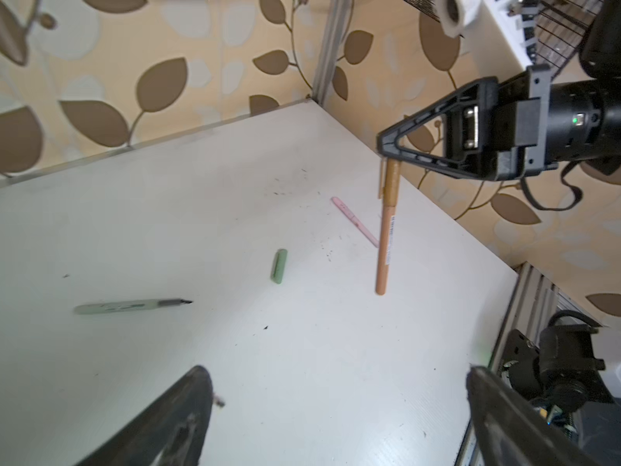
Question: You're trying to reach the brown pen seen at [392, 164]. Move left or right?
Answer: Right.

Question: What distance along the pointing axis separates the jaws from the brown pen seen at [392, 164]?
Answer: Looks like 6.0 inches.

